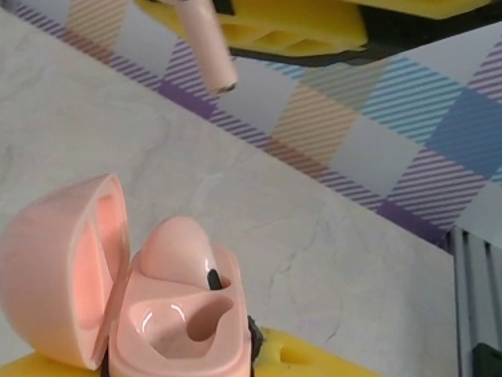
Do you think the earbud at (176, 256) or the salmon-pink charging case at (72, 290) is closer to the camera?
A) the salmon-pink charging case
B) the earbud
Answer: A
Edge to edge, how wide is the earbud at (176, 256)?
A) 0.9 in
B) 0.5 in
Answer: B
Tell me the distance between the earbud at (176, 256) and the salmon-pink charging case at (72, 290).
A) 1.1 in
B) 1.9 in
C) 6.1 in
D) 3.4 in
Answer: A
